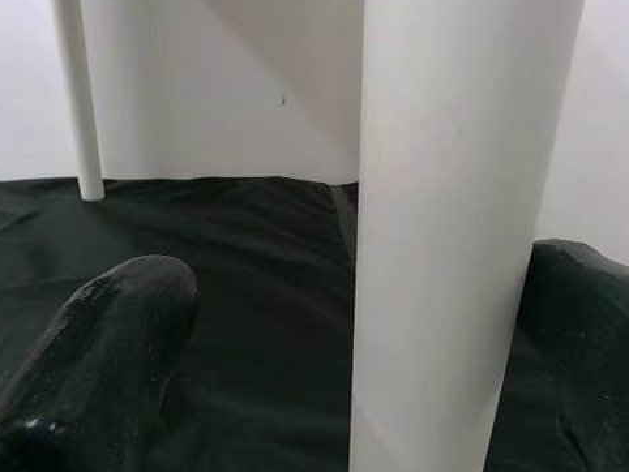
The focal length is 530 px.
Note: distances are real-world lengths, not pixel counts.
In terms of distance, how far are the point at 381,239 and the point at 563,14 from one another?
42 mm

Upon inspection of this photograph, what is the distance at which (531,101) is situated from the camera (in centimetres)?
7.4

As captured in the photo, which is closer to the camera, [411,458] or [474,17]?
[474,17]

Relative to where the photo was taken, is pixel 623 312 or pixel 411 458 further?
pixel 411 458

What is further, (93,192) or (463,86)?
(93,192)

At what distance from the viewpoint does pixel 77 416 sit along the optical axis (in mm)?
58

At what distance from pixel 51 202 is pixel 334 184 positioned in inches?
12.81

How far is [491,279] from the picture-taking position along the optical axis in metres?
0.085

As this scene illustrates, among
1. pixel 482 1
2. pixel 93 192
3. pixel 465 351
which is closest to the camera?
pixel 482 1

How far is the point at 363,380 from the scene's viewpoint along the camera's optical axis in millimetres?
102

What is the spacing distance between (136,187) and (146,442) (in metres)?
0.585

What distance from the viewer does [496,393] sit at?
3.94 inches

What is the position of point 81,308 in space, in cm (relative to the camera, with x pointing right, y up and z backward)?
(-3.2, -1.0, -7.2)

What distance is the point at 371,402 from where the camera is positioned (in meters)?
0.100

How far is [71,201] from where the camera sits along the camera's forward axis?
56.3 cm

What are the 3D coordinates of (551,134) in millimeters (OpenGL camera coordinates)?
(36, 15, -80)

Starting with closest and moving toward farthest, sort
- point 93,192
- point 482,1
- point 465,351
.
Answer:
point 482,1 < point 465,351 < point 93,192

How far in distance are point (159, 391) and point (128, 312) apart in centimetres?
1.4

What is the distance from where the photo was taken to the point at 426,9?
0.071 metres

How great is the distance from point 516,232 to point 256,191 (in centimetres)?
54.3

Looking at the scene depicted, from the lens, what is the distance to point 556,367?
84 mm

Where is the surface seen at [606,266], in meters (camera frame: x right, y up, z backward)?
(0.045, -0.005, -0.081)
